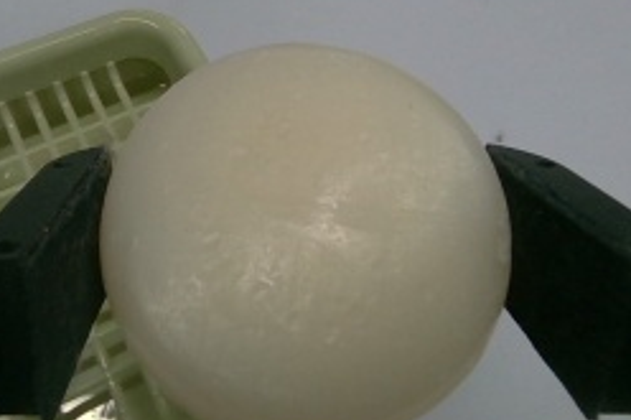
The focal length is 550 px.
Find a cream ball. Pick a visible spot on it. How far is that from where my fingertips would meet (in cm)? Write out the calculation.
Where the fingertips would meet: at (286, 187), depth ≈ 11.4 cm
Cream ball: at (304, 222), depth ≈ 7.3 cm
Forward = object depth − fingertip depth = 7.3 − 11.4 = -4.1 cm
Right of the fingertips ≈ -0.1 cm
Down from the fingertips ≈ 0.2 cm
Straight-line distance = √(forward² + right² + down²) = √((-4.1)² + (-0.1)² + 0.2²) = 4.1 cm
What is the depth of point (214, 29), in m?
0.213
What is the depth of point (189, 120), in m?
0.084
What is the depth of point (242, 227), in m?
0.074
